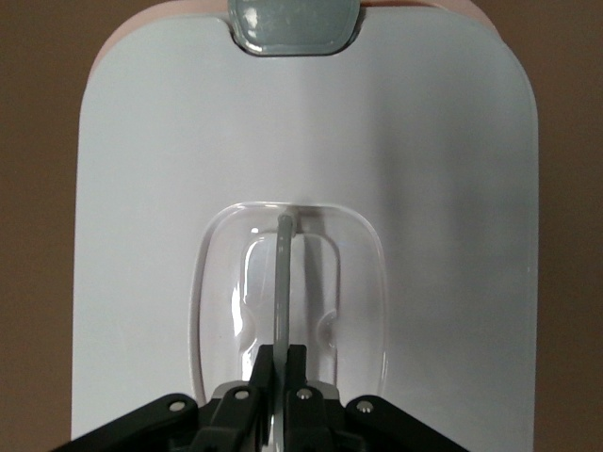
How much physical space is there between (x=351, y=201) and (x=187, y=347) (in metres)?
0.109

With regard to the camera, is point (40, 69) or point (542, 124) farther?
point (40, 69)

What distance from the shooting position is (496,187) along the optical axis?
0.170 m

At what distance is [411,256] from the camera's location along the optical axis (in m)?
0.173

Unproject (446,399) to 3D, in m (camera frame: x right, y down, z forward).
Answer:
(0.067, 0.081, 0.173)

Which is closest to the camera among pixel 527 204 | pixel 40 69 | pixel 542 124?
pixel 527 204

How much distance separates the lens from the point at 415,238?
0.567 ft

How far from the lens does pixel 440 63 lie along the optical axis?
6.75 inches

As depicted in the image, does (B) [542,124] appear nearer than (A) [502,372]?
No

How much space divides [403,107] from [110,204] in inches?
6.01

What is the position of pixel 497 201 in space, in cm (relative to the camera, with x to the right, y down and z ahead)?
(9.0, -1.4, 17.0)

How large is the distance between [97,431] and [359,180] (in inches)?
5.39

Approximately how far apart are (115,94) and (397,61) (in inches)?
5.57

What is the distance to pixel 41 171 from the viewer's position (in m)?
0.331

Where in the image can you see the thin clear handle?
(282, 282)

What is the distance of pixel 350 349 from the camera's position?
17.5cm

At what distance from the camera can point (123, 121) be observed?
0.184 meters

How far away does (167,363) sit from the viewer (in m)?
0.182
